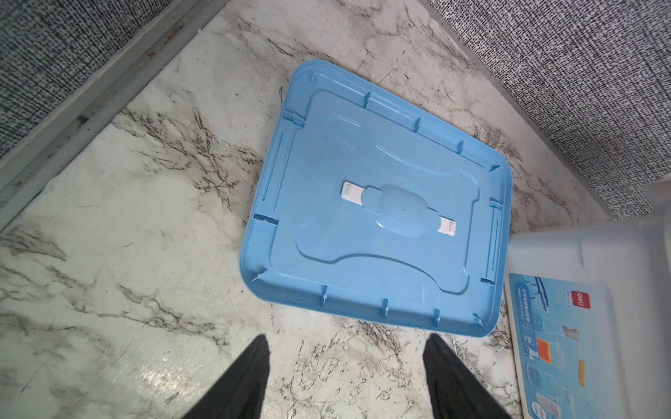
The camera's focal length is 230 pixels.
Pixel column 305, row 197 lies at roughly 25 cm from the camera.
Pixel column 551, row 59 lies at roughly 36 cm from the camera.
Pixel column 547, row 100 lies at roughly 40 cm from the camera.
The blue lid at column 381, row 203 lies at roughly 28 cm from the camera.
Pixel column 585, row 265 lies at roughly 25 cm from the camera.
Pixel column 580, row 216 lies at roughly 43 cm from the camera.
